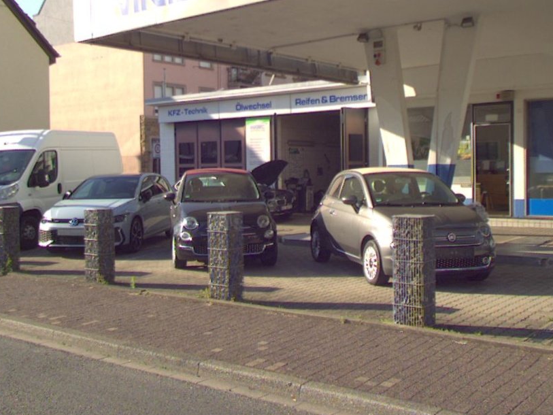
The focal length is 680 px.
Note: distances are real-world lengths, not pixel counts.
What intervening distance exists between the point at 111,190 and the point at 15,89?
2215 centimetres

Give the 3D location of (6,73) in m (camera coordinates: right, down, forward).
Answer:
(-13.57, -6.50, 33.00)

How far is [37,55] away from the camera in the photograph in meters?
34.5

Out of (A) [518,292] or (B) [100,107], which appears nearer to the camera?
(A) [518,292]

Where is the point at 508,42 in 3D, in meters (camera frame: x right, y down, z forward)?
(4.77, -3.32, 14.24)

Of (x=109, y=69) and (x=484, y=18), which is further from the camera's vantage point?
(x=109, y=69)

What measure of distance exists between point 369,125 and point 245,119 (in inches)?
178

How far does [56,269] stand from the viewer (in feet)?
35.7

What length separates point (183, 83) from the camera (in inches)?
1702

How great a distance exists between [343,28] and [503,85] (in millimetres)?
5716

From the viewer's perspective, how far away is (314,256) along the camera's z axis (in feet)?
36.4

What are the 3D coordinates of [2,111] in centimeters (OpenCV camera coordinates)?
(-1369, -464, 3285)

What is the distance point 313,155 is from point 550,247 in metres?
13.6

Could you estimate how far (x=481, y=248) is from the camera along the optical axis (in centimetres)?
849

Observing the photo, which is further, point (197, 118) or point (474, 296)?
point (197, 118)

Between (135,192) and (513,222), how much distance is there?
350 inches

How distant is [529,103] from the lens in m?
17.0

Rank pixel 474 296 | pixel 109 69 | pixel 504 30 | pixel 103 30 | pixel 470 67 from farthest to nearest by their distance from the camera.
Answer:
pixel 109 69 → pixel 504 30 → pixel 470 67 → pixel 103 30 → pixel 474 296

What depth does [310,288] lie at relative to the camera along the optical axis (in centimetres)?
862

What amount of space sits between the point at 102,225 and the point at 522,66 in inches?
440

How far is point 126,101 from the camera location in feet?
135

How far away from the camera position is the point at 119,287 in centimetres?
913

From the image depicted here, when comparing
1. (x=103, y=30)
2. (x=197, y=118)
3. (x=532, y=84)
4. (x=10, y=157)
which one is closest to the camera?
(x=103, y=30)
